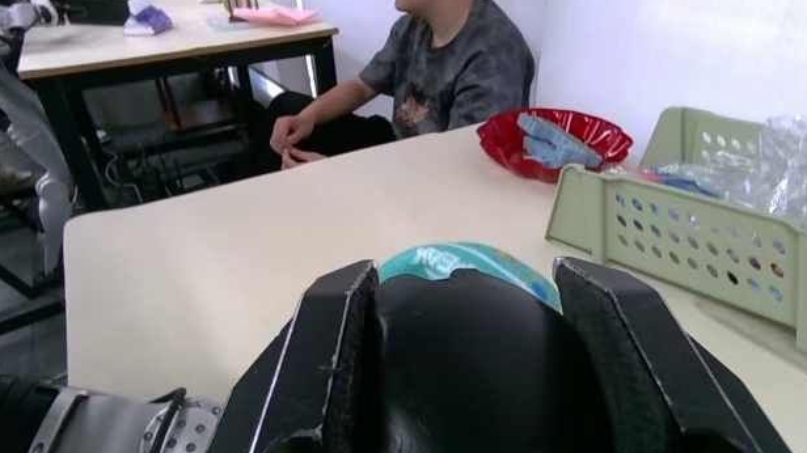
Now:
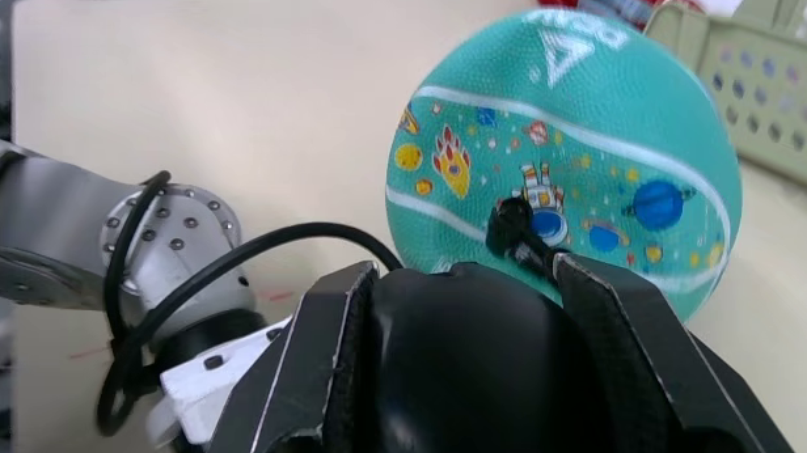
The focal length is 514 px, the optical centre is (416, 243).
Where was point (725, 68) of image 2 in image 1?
[624, 211]
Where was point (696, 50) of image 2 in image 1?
[598, 199]
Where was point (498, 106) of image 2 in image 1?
hidden
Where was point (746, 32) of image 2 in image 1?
[631, 184]
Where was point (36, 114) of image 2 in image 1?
[88, 324]
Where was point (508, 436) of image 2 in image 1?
on the gripper
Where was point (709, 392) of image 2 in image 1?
on the gripper
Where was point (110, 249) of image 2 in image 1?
out of view
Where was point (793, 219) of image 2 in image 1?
[701, 329]
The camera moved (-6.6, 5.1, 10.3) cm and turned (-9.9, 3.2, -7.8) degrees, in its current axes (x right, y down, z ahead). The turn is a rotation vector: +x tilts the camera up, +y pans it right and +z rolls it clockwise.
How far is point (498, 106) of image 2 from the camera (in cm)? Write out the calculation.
Match in image 1: hidden, so can't triangulate
Estimated depth ≈ 23.6 cm
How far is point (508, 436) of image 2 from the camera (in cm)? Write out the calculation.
Match in image 1: it moves with the camera, so can't triangulate
Estimated depth ≈ 6.6 cm
